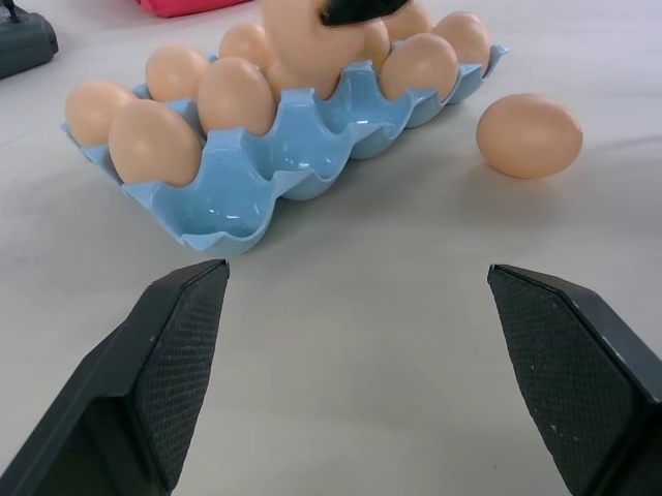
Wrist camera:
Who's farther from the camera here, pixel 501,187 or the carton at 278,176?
Pixel 501,187.
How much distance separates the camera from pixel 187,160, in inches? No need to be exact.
7 inches.
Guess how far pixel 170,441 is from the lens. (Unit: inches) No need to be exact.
3 inches.
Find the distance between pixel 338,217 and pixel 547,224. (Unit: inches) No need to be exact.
4 inches.
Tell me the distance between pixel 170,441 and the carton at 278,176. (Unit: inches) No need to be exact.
4 inches.
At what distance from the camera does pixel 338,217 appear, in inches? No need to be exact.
7 inches.
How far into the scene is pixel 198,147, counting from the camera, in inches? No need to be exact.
7 inches.
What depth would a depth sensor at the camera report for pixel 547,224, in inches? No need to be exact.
7 inches.
